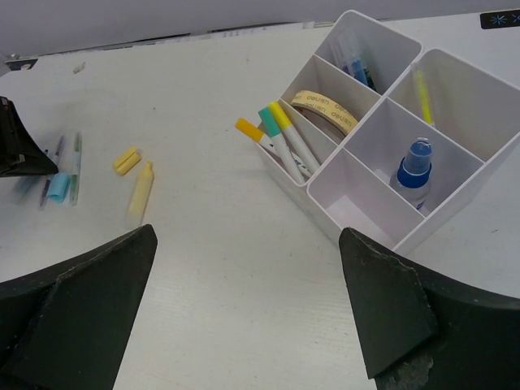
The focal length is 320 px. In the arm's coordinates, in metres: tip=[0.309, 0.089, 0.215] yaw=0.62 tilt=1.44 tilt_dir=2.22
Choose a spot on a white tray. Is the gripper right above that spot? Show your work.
White tray: at (474, 136)
Spot straight below the gripper: (308, 318)
Error right in the image ≈ 0.165 m
Error up in the image ≈ 0.124 m
Image right, in the arm's axes = (cos(yaw), sin(yaw)) = (cos(0.62), sin(0.62)) = (0.814, 0.581)
Image up, in the arm's axes = (-sin(yaw), cos(yaw)) = (-0.581, 0.814)
Move = error right · image right + error up · image up = 0.165 · (0.814, 0.581) + 0.124 · (-0.581, 0.814) = (0.062, 0.197) m
New position = tip + move = (0.309, 0.089) + (0.062, 0.197) = (0.371, 0.286) m
Length of the move = √(0.062² + 0.197²) = 0.207 m
Lined up (within 0.02 m)? 0.207 ≥ 0.02, so no
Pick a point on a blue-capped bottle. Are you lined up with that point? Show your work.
Blue-capped bottle: at (410, 180)
Spot straight below the gripper: (308, 318)
Error right in the image ≈ 0.099 m
Error up in the image ≈ 0.075 m
Image right, in the arm's axes = (cos(yaw), sin(yaw)) = (cos(0.62), sin(0.62)) = (0.814, 0.581)
Image up, in the arm's axes = (-sin(yaw), cos(yaw)) = (-0.581, 0.814)
Move = error right · image right + error up · image up = 0.099 · (0.814, 0.581) + 0.075 · (-0.581, 0.814) = (0.037, 0.119) m
New position = tip + move = (0.309, 0.089) + (0.037, 0.119) = (0.346, 0.208) m
Length of the move = √(0.037² + 0.119²) = 0.125 m
Lined up (within 0.02 m)? 0.125 ≥ 0.02, so no
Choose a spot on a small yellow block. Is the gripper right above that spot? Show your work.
Small yellow block: at (131, 158)
Spot straight below the gripper: (308, 318)
Error right in the image ≈ -0.240 m
Error up in the image ≈ 0.232 m
Image right, in the arm's axes = (cos(yaw), sin(yaw)) = (cos(0.62), sin(0.62)) = (0.814, 0.581)
Image up, in the arm's axes = (-sin(yaw), cos(yaw)) = (-0.581, 0.814)
Move = error right · image right + error up · image up = -0.240 · (0.814, 0.581) + 0.232 · (-0.581, 0.814) = (-0.330, 0.049) m
New position = tip + move = (0.309, 0.089) + (-0.330, 0.049) = (-0.021, 0.138) m
Length of the move = √((-0.330)² + 0.049²) = 0.334 m
Lined up (within 0.02 m)? 0.334 ≥ 0.02, so no
